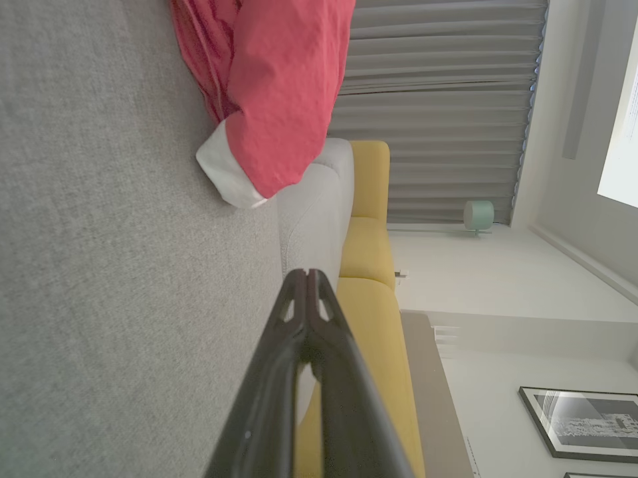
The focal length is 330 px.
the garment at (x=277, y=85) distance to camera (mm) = 170
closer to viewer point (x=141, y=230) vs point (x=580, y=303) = point (x=141, y=230)
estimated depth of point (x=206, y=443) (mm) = 216
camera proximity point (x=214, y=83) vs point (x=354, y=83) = point (x=214, y=83)
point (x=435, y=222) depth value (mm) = 3788
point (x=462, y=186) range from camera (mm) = 3618
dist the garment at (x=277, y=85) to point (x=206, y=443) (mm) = 235
